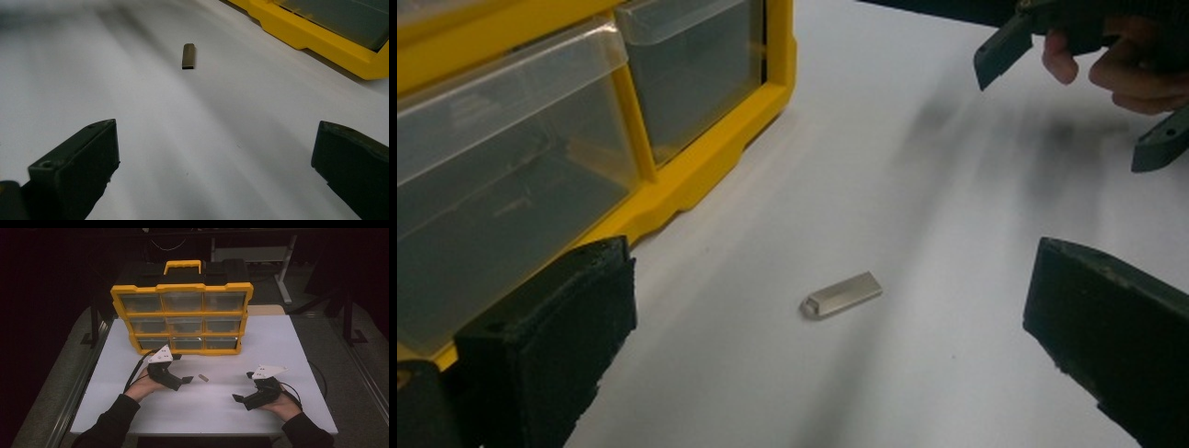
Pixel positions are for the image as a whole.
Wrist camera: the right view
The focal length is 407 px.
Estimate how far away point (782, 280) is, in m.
0.202
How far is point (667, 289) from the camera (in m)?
0.195
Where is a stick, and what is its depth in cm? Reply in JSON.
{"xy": [844, 295], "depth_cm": 19.3}
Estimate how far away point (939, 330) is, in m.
0.186
